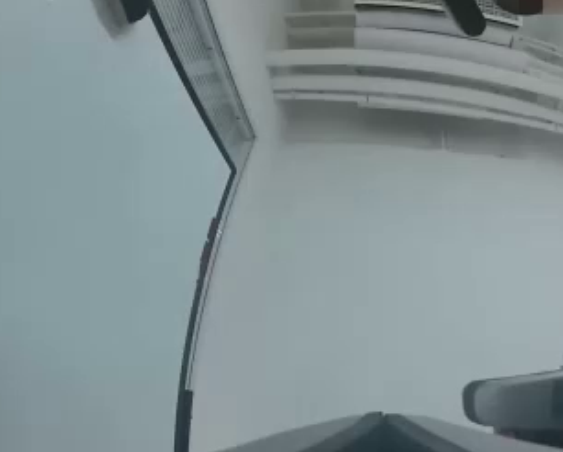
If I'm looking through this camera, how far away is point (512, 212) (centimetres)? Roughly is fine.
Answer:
The depth is 132 centimetres.
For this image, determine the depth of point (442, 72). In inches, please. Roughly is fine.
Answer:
Roughly 55 inches from the viewpoint.
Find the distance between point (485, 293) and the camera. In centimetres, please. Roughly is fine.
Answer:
About 112 centimetres.
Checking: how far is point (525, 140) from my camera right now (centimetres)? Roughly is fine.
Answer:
It's about 160 centimetres away.
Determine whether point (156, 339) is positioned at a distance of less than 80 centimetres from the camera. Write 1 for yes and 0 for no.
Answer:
1
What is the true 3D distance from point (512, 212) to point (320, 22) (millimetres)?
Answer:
Best guess: 1859 millimetres.
